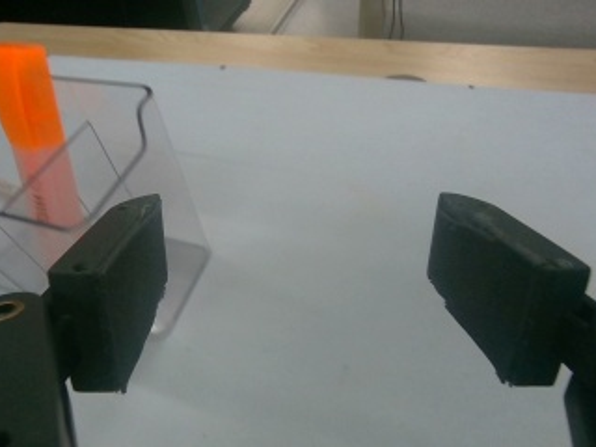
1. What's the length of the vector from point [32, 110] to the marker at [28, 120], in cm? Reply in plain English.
Measured point to point, point [32, 110] and the marker at [28, 120] are 0.4 cm apart.
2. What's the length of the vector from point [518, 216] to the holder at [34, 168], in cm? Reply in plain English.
Measured point to point, point [518, 216] and the holder at [34, 168] are 24.1 cm apart.
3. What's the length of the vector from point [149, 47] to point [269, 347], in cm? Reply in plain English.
Measured point to point, point [149, 47] and point [269, 347] are 37.4 cm apart.
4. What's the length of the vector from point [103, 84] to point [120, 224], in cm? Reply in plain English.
Measured point to point, point [103, 84] and point [120, 224] are 9.7 cm apart.
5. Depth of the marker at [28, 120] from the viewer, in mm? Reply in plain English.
The distance between the lens and the marker at [28, 120] is 154 mm.
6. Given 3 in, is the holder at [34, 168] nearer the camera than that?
Nope
